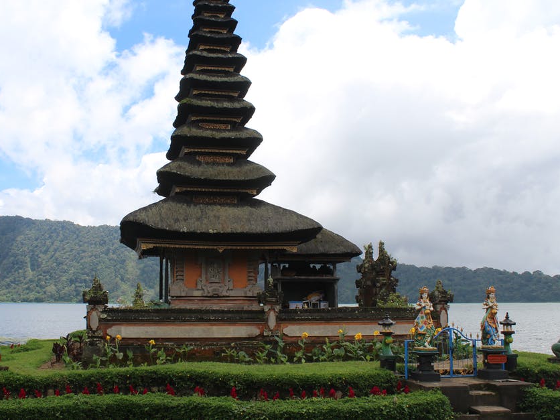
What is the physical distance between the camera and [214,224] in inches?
873

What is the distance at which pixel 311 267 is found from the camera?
90.6ft

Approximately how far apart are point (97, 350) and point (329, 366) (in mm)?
7062

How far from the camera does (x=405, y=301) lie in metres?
22.9

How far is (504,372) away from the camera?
1476 centimetres

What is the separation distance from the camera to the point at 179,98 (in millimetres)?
28933

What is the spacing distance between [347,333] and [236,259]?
5.79 meters

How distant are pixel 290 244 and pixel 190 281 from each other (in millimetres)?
4234

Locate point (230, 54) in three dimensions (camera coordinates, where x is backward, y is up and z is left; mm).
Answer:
(-28022, 7496, 2416)

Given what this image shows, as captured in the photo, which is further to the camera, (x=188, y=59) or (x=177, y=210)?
(x=188, y=59)

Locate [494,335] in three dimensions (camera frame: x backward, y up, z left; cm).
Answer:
(-1691, -352, -599)

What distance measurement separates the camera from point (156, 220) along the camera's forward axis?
21215 millimetres

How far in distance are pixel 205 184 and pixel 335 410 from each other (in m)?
13.5

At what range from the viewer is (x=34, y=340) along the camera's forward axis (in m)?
25.1

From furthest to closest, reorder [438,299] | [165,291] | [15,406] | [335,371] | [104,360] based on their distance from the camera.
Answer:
[165,291] > [438,299] > [104,360] > [335,371] > [15,406]

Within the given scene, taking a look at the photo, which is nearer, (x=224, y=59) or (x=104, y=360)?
(x=104, y=360)

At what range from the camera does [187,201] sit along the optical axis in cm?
2375

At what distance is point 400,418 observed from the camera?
1249cm

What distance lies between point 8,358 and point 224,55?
1641cm

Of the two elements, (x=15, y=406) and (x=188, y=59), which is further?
(x=188, y=59)

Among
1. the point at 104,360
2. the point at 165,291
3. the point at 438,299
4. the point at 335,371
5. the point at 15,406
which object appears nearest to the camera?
the point at 15,406

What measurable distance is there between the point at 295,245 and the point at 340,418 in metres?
11.1

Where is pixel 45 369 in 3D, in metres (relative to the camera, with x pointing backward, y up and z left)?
(-15.72, -4.42, 6.48)
